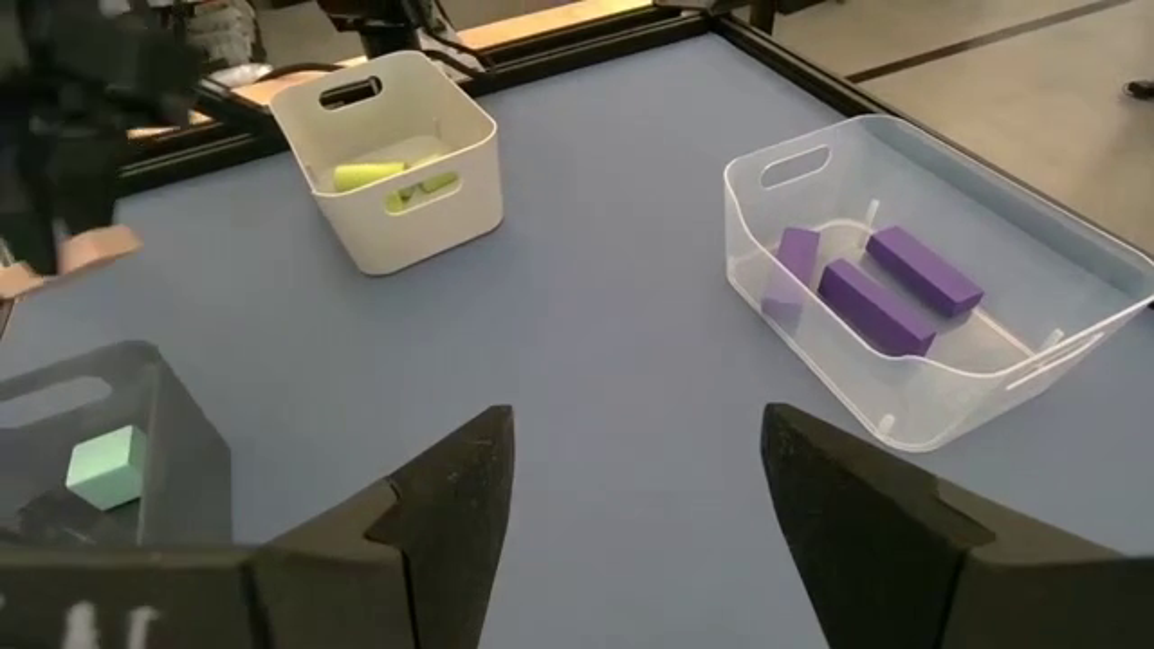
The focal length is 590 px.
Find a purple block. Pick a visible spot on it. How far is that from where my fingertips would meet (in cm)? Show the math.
Where the fingertips would meet: pixel (635, 427), depth ≈ 10.9 cm
Purple block: pixel (920, 269), depth ≈ 37.2 cm
Forward = object depth - fingertip depth = 37.2 - 10.9 = 26.3 cm
Right of the fingertips ≈ 20.9 cm
Down from the fingertips ≈ -5.6 cm
Distance = √(forward² + right² + down²) = √(26.3² + 20.9² + (-5.6)²) = 34.1 cm
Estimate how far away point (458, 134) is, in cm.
50.4
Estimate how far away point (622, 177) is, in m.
0.499
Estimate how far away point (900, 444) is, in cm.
30.8
